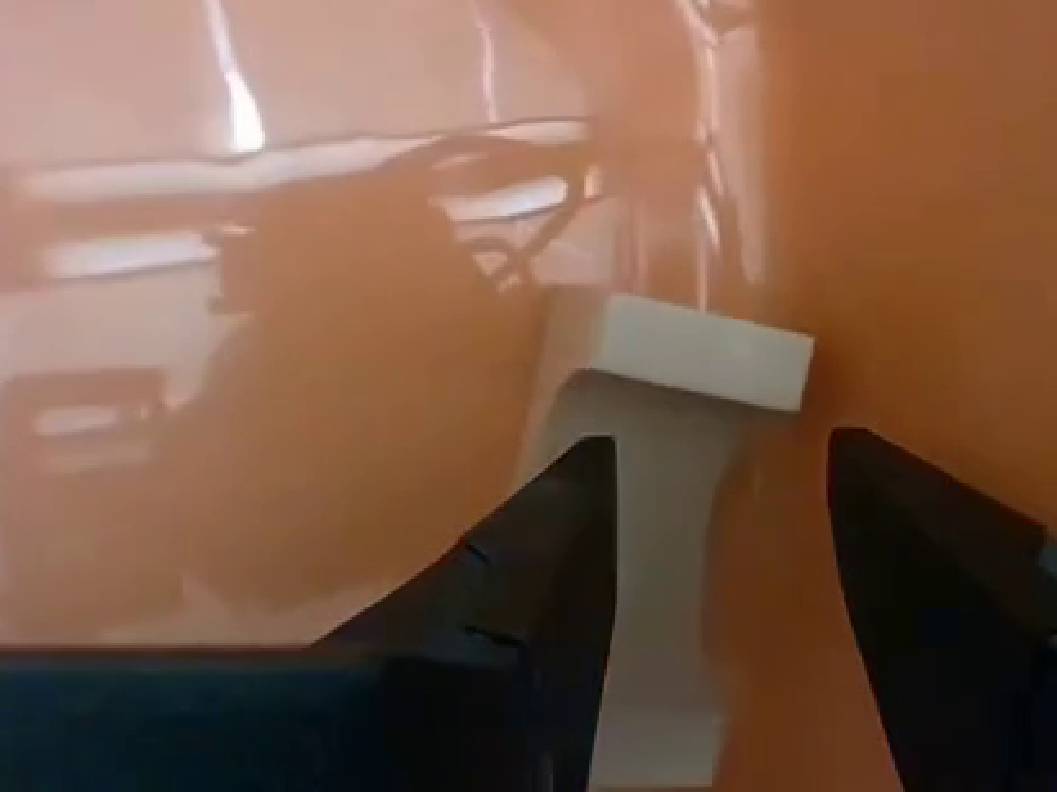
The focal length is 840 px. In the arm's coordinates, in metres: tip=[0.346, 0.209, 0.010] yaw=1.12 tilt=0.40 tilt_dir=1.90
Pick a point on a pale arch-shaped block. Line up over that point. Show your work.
Pale arch-shaped block: pixel (669, 417)
Going straight down, the gripper lands at: (692, 469)
Error right in the image ≈ -0.003 m
Error up in the image ≈ 0.007 m
Image right, in the arm's axes = (cos(yaw), sin(yaw)) = (cos(1.12), sin(1.12)) = (0.436, 0.900)
Image up, in the arm's axes = (-sin(yaw), cos(yaw)) = (-0.900, 0.436)
Move = error right · image right + error up · image up = -0.003 · (0.436, 0.900) + 0.007 · (-0.900, 0.436) = (-0.008, 0.000) m
Target = tip + move = (0.346, 0.209) + (-0.008, 0.000) = (0.338, 0.209) m
Distance to move = √((-0.008)² + 0.000²) = 0.008 m
Lined up before the move (within 0.02 m)? 0.008 < 0.02, so yes
